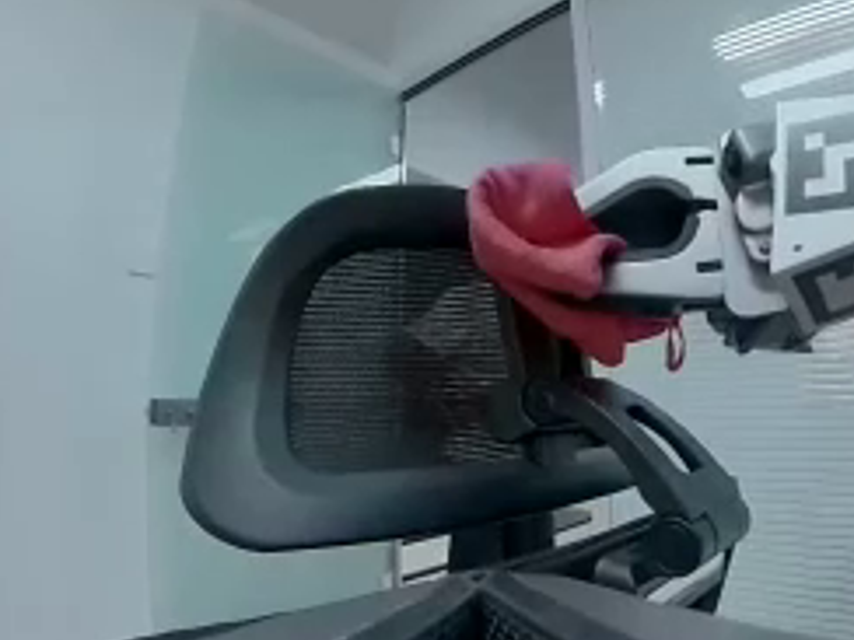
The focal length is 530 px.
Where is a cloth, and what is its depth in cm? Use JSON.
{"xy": [551, 246], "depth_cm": 25.6}
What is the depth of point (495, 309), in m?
0.303
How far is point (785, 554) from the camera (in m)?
1.008
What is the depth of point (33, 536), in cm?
113.7
